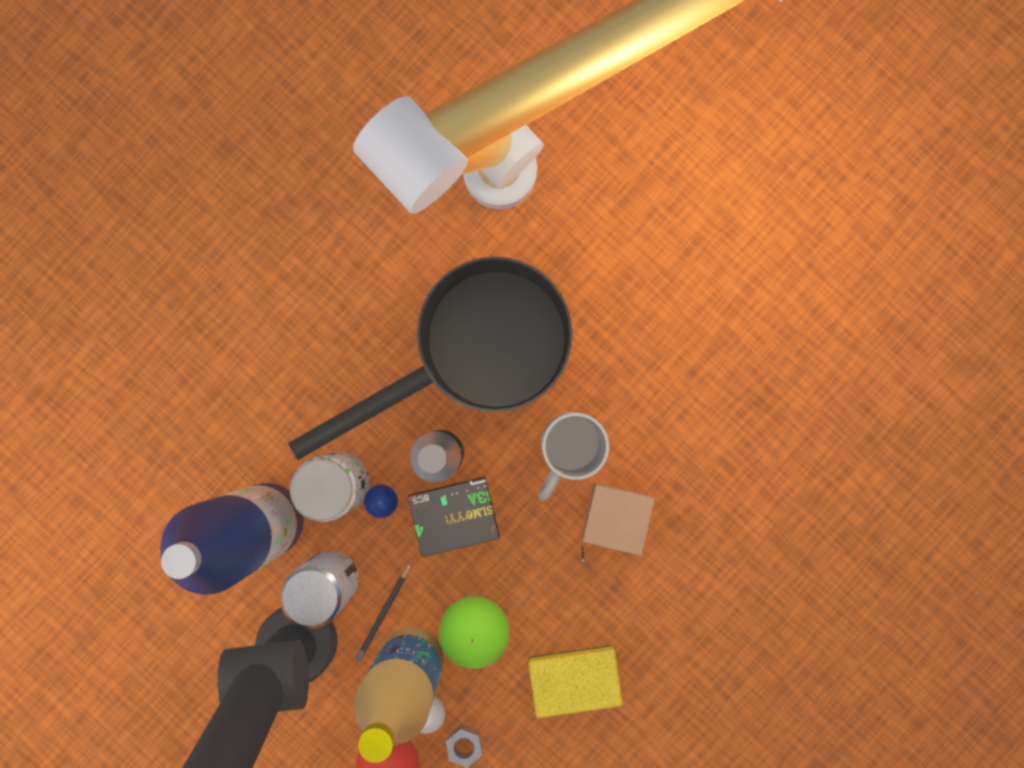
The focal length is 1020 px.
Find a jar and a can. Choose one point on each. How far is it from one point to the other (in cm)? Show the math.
Jar: pixel (329, 486), depth ≈ 108.3 cm
Can: pixel (319, 589), depth ≈ 108.1 cm
Gap across the image ≈ 10.9 cm
Depth gap = 108.3 − 108.1 = 0.2 cm
Distance = √(gap across the image² + depth gap²) = √(10.9² + 0.2²) = 10.9 cm
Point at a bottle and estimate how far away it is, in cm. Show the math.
Location: (437, 455)
Edge pixels: (417, 474), (456, 435)
Size in the image = √((456 − 417)² + (474 − 435)²) = 55 px
Real size ≈ 6.0 cm
Depth = focal length × real size ÷ size in the image = 1020 × 6.0 ÷ 55 = 111.3 cm
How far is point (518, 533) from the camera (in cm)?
120.2
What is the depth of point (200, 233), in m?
1.211
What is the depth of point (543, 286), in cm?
117.1
